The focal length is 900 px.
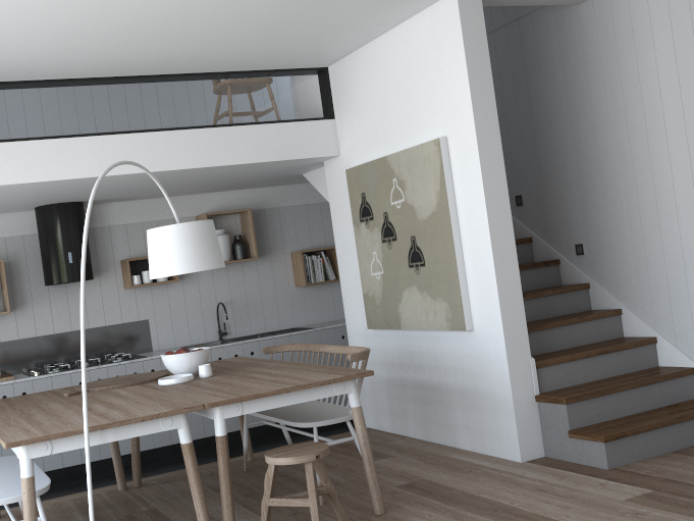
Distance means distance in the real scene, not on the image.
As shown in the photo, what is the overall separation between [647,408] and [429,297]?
1492mm

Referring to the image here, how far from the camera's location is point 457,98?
18.3 feet

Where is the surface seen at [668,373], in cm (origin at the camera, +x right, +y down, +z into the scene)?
(196, 69, 565)

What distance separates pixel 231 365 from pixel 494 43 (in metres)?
3.27

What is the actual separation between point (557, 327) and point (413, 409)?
3.96ft

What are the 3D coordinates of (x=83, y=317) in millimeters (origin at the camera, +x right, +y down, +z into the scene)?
(-1202, 260, 4032)

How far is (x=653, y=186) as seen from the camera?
588cm

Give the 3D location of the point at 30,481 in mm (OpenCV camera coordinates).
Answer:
(-1425, 997, 3972)

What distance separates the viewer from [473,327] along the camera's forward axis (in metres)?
5.72

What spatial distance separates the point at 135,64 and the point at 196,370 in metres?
2.12

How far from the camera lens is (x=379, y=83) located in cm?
636

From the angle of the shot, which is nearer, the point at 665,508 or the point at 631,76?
the point at 665,508

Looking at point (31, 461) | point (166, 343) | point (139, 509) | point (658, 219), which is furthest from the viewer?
point (166, 343)

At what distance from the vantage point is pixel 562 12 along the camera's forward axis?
6417mm

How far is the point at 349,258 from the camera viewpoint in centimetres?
710

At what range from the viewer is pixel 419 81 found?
591cm

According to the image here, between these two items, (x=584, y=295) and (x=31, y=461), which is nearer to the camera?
(x=31, y=461)

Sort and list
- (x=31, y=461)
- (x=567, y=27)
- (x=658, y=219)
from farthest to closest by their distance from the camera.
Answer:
(x=567, y=27) > (x=658, y=219) > (x=31, y=461)

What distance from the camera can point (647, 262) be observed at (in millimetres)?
6008

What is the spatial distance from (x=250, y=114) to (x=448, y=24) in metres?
1.86

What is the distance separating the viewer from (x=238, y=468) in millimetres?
6258

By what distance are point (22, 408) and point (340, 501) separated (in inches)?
75.0

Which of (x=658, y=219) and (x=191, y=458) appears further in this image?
(x=658, y=219)
